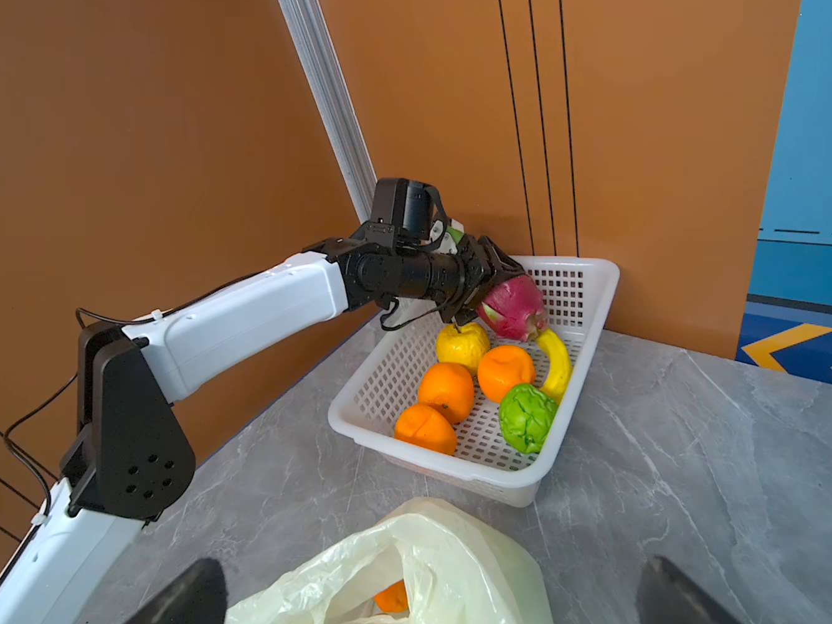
Which would the camera see as farther away: the dragon fruit @ x=512, y=312 or the green fruit @ x=529, y=408? Answer in a sentence. Answer: Of the pair the dragon fruit @ x=512, y=312 and the green fruit @ x=529, y=408, the one farther out is the dragon fruit.
Looking at the dragon fruit @ x=512, y=312, how wide is it in m? Answer in a sentence. Answer: The real-world width of the dragon fruit @ x=512, y=312 is close to 0.083 m.
Compute the depth of the orange fruit @ x=425, y=430 in camera coordinates. Use m. Answer in a sentence. Answer: The distance from the camera to the orange fruit @ x=425, y=430 is 0.481 m.
